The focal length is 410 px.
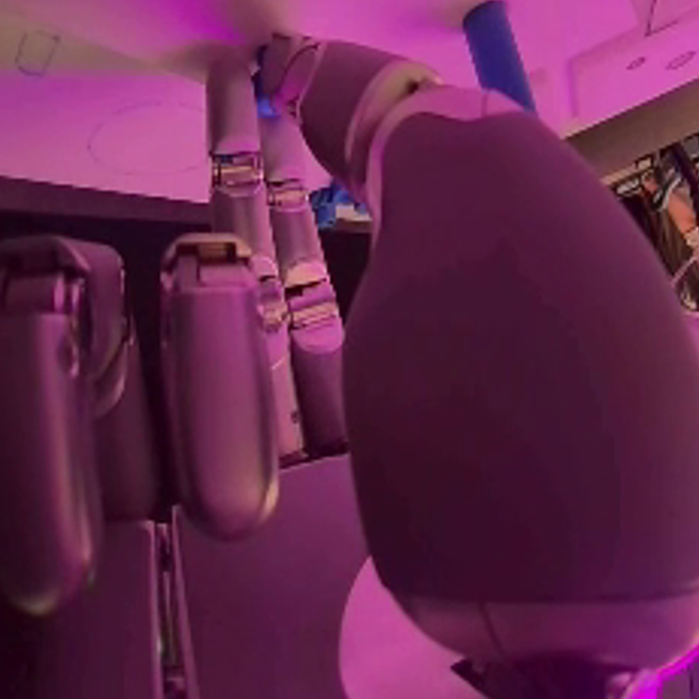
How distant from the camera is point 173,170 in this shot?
19.5cm

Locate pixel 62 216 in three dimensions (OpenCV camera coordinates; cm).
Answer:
(-18.2, -5.6, 21.6)

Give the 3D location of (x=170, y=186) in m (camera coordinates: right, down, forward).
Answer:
(-0.103, -0.069, 0.211)

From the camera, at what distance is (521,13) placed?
130mm

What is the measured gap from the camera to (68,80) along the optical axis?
0.108 metres

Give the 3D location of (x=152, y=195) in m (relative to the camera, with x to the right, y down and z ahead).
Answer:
(-0.117, -0.067, 0.218)

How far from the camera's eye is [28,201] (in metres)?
0.197

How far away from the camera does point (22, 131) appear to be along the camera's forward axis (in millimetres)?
123

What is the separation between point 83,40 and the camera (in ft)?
0.310

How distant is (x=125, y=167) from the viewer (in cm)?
17.7

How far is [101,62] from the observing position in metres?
0.106

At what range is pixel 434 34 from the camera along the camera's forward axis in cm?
13.5

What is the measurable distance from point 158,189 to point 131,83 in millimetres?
97
